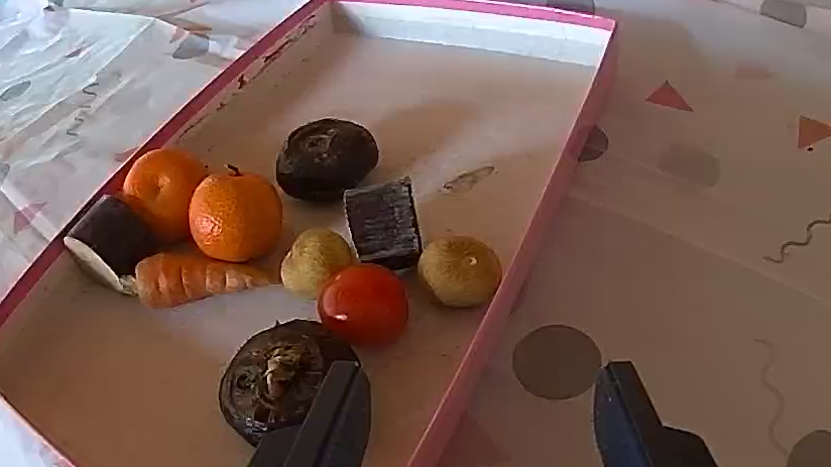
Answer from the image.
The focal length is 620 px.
- farther object (the tray seen at column 463, row 87 | the red tomato seen at column 362, row 306): The tray
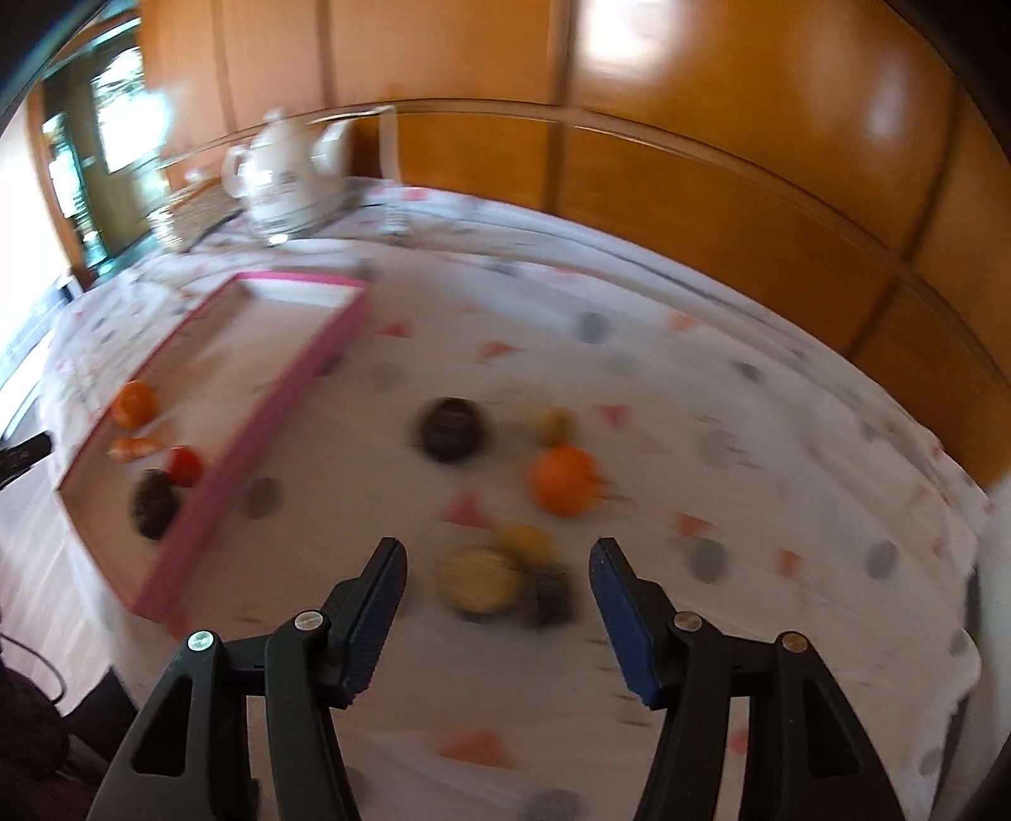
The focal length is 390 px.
- farther object (the tray seen at column 233, row 372 | the dark round fruit seen at column 450, row 431): The tray
